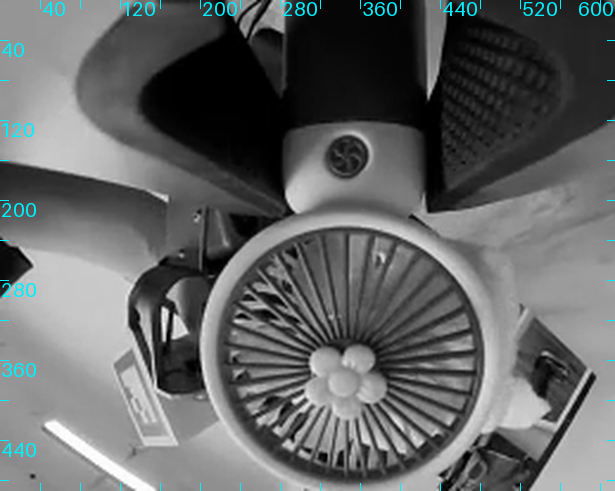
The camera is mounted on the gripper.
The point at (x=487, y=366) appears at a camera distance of 7.1 cm.
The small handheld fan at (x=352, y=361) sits 8.2 cm from the camera.
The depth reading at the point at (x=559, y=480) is 70.7 cm.
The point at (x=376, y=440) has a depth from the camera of 7.8 cm.
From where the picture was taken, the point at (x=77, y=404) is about 390.3 cm away.
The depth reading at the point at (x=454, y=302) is 7.8 cm.
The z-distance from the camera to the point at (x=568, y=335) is 43.8 cm.
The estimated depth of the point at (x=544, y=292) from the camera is 41.2 cm.
